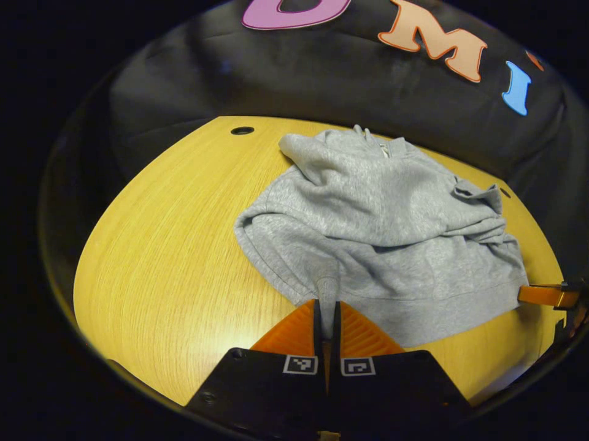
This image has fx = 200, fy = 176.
i need the depth for point (200, 237)
Measure in metres. Reply in plain English.
Answer: The estimated depth of point (200, 237) from the camera is 0.196 m.
Compare the depth of point (186, 329) and point (473, 180); which is closer to the camera? Reply in plain English.
Answer: Looking at point (186, 329) and point (473, 180), what sits nearer the lens is point (186, 329).
Estimate the true distance between point (473, 180) and point (236, 218). Measure in metres. Reply in plain English.
Answer: Measured in 3D, the distance from point (473, 180) to point (236, 218) is 0.613 m.
how far between point (421, 85) and point (186, 329)
Measure in metres. Reply in plain English.
Answer: As the crow flies, point (421, 85) to point (186, 329) is 0.691 m.
